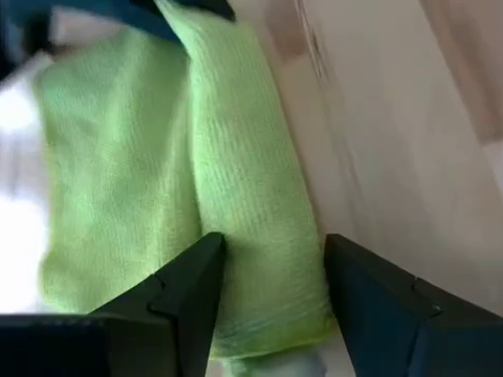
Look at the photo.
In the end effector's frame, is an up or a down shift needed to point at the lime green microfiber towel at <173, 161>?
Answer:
up
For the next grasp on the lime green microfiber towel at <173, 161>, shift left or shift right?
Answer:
left
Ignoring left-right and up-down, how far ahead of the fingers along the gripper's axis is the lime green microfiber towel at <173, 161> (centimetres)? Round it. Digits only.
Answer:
3
